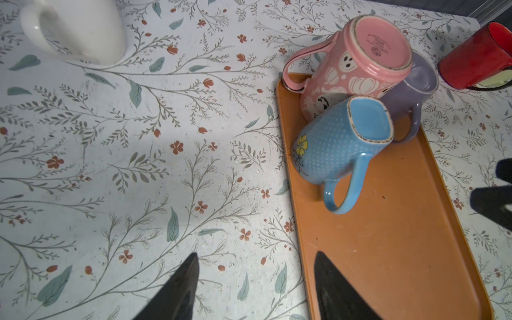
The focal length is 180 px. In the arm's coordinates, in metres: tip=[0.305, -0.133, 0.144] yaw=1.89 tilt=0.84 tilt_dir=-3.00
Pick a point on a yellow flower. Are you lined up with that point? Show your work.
Yellow flower: at (303, 142)
Going straight down, the gripper lands at: (233, 246)
Error right in the picture ≈ 0.081 m
Error up in the picture ≈ 0.113 m
Picture right, in the arm's axes = (cos(yaw), sin(yaw)) = (cos(1.89), sin(1.89)) = (-0.314, 0.949)
Picture up, in the arm's axes = (-sin(yaw), cos(yaw)) = (-0.949, -0.314)
Move = error right × picture right + error up × picture up = 0.081 × (-0.314, 0.949) + 0.113 × (-0.949, -0.314) = (-0.133, 0.041) m
Goal = tip + move = (0.305, -0.133) + (-0.133, 0.041) = (0.172, -0.092) m
Distance to move = √((-0.133)² + 0.041²) = 0.139 m
Lined up (within 0.02 m)? 0.139 ≥ 0.02, so no
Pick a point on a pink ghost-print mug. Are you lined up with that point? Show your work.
Pink ghost-print mug: at (367, 62)
Going straight down, the gripper lands at: (233, 246)
Error right in the picture ≈ 0.118 m
Error up in the picture ≈ 0.163 m
Picture right, in the arm's axes = (cos(yaw), sin(yaw)) = (cos(1.89), sin(1.89)) = (-0.314, 0.949)
Picture up, in the arm's axes = (-sin(yaw), cos(yaw)) = (-0.949, -0.314)
Move = error right × picture right + error up × picture up = 0.118 × (-0.314, 0.949) + 0.163 × (-0.949, -0.314) = (-0.192, 0.061) m
Goal = tip + move = (0.305, -0.133) + (-0.192, 0.061) = (0.113, -0.072) m
Distance to move = √((-0.192)² + 0.061²) = 0.201 m
Lined up (within 0.02 m)? 0.201 ≥ 0.02, so no
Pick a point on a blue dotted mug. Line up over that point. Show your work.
Blue dotted mug: at (338, 142)
Going straight down, the gripper lands at: (233, 246)
Error right in the picture ≈ 0.095 m
Error up in the picture ≈ 0.093 m
Picture right, in the arm's axes = (cos(yaw), sin(yaw)) = (cos(1.89), sin(1.89)) = (-0.314, 0.949)
Picture up, in the arm's axes = (-sin(yaw), cos(yaw)) = (-0.949, -0.314)
Move = error right × picture right + error up × picture up = 0.095 × (-0.314, 0.949) + 0.093 × (-0.949, -0.314) = (-0.118, 0.061) m
Goal = tip + move = (0.305, -0.133) + (-0.118, 0.061) = (0.187, -0.072) m
Distance to move = √((-0.118)² + 0.061²) = 0.133 m
Lined up before moving (within 0.02 m)? 0.133 ≥ 0.02, so no
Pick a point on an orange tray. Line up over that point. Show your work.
Orange tray: at (397, 247)
Going straight down, the gripper lands at: (233, 246)
Error right in the picture ≈ 0.232 m
Error up in the picture ≈ -0.006 m
Picture right, in the arm's axes = (cos(yaw), sin(yaw)) = (cos(1.89), sin(1.89)) = (-0.314, 0.949)
Picture up, in the arm's axes = (-sin(yaw), cos(yaw)) = (-0.949, -0.314)
Move = error right × picture right + error up × picture up = 0.232 × (-0.314, 0.949) + (-0.006) × (-0.949, -0.314) = (-0.067, 0.222) m
Goal = tip + move = (0.305, -0.133) + (-0.067, 0.222) = (0.238, 0.089) m
Distance to move = √((-0.067)² + 0.222²) = 0.232 m
Lined up before moving (within 0.02 m)? 0.232 ≥ 0.02, so no
